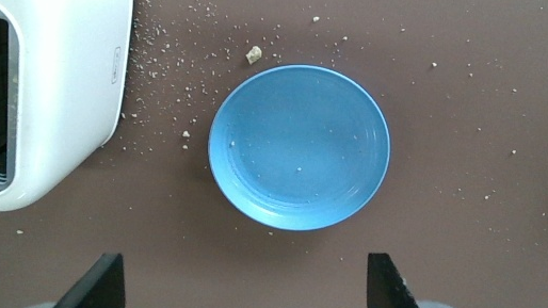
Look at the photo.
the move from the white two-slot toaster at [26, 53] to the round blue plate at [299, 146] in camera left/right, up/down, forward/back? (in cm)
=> 19.8cm to the right, 8.1cm down and 18.7cm forward
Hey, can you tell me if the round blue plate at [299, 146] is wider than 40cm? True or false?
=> false
